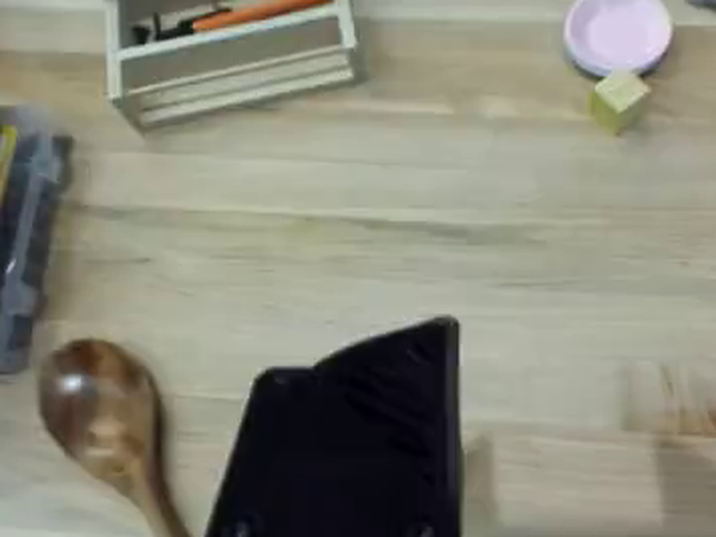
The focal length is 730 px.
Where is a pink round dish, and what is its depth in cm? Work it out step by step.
Location: (616, 23)
Edge pixels: (566, 31), (670, 31)
Apparent size = 670 - 566 = 104 px
True size ≈ 7.9 cm
Depth = focal length × true size / apparent size = 730 × 7.9 / 104 = 55.5 cm
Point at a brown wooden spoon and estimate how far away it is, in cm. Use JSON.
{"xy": [97, 395], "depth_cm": 45.9}
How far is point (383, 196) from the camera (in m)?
0.53
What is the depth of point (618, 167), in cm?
52.8
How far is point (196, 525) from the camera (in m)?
0.45
